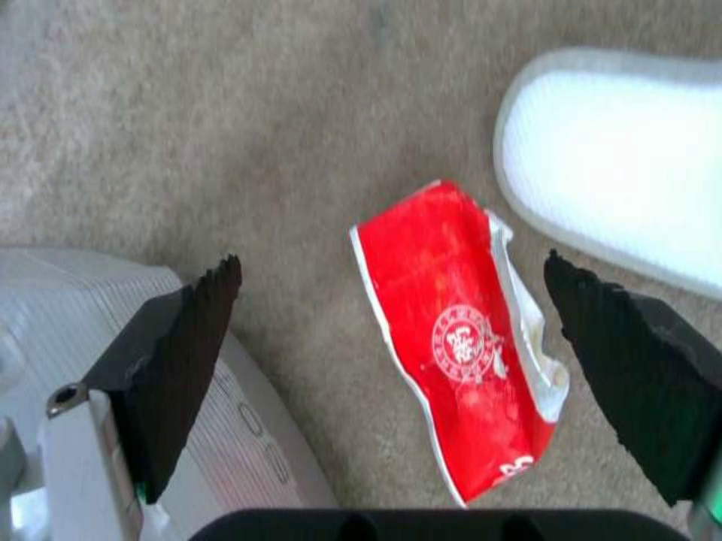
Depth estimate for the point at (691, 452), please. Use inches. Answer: Maybe 2.9 in.
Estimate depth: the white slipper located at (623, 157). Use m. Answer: Roughly 0.217 m.
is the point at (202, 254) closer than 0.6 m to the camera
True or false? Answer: true
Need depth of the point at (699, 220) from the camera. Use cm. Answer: Around 22.2 cm.
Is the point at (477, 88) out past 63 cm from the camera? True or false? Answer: false
